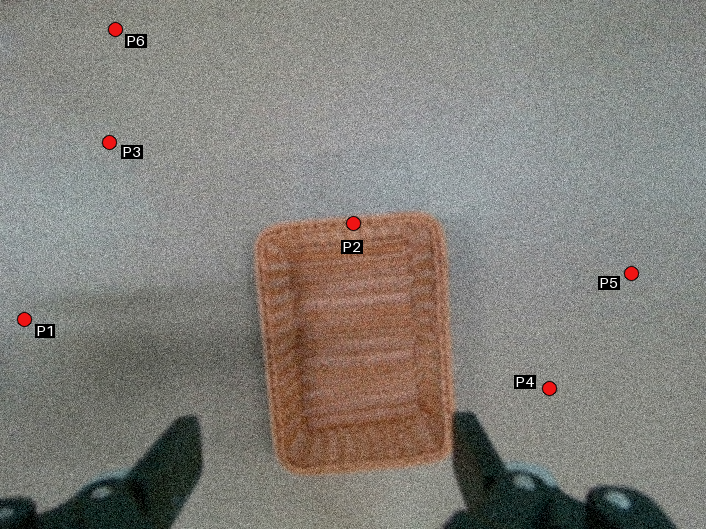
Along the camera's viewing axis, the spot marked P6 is 574 mm out.
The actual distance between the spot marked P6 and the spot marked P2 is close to 421 mm.
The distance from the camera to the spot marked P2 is 546 mm.
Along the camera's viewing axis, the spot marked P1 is 610 mm out.
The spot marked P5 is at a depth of 612 mm.
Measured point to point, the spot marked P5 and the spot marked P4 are 204 mm apart.
